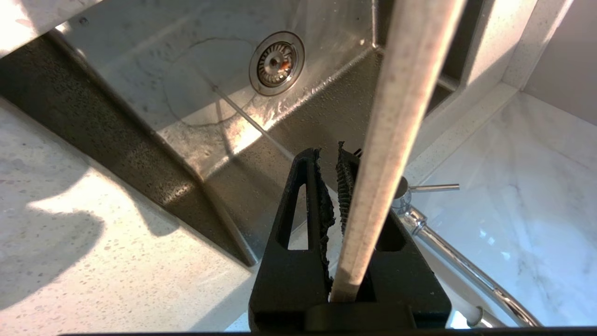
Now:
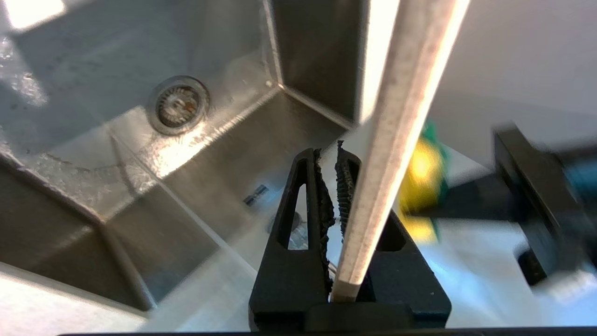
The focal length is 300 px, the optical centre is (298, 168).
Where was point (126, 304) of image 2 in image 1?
[236, 257]
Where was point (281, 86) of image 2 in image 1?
[374, 45]
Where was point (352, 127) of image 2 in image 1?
[458, 89]
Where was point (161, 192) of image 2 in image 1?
[255, 154]
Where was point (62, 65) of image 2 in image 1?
[182, 17]
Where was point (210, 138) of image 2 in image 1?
[302, 100]
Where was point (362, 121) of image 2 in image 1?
[469, 82]
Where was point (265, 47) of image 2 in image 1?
[364, 0]
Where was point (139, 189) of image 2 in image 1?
[234, 149]
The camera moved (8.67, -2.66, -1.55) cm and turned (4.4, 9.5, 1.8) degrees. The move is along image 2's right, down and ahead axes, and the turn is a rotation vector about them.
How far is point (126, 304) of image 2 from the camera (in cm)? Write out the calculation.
Same point in image 1: (236, 257)
Lens distortion: small
Without the rotation = (236, 257) rotated by (-4.4, -9.5, -1.8) degrees = (183, 291)
Disparity in x = 183 - 126 = 57 px
Pixels from centre = 183 - 298 = -115 px
Depth = (focal length * move right - pixels from centre * move ahead) / disparity = (300 * 8.67 - (-115) * (-1.55)) / 57 = (2601 - 178.25) / 57 = 2422.75 / 57 = 42.5 cm
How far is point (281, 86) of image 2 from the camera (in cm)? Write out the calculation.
Same point in image 1: (374, 45)
Lens distortion: small
Without the rotation = (374, 45) rotated by (-4.4, -9.5, -1.8) degrees = (318, 73)
Disparity in x = 318 - 281 = 37 px
Pixels from centre = 318 - 298 = 20 px
Depth = (focal length * move right - pixels from centre * move ahead) / disparity = (300 * 8.67 - 20 * (-1.55)) / 37 = (2601 - (-31)) / 37 = 2632 / 37 = 71.1 cm
